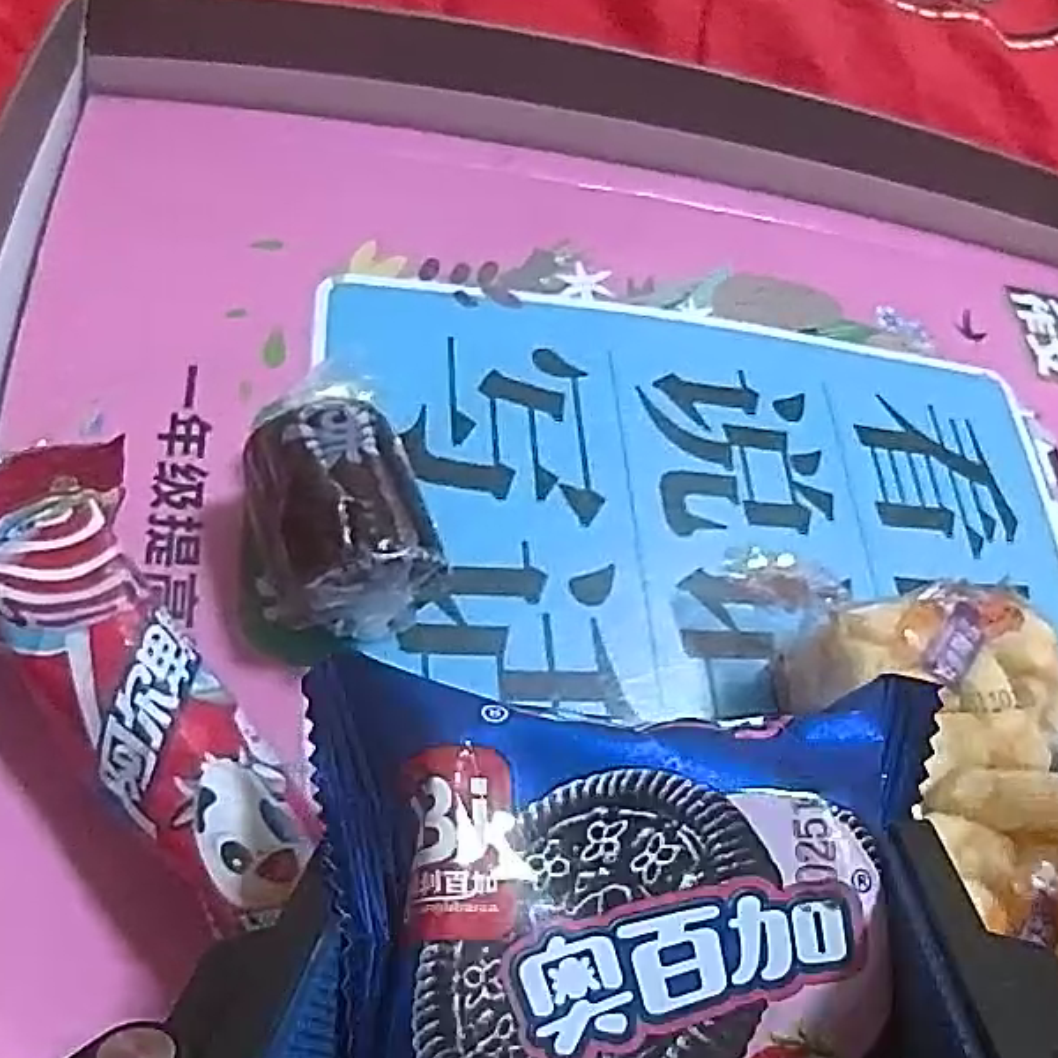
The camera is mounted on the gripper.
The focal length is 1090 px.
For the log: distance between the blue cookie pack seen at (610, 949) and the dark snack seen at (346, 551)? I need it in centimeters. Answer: 7.6 centimeters.
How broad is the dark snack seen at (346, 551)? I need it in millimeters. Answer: 27 millimeters.
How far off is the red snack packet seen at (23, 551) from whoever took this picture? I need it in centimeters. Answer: 13.3 centimeters.
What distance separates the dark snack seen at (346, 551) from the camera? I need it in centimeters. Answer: 15.0 centimeters.
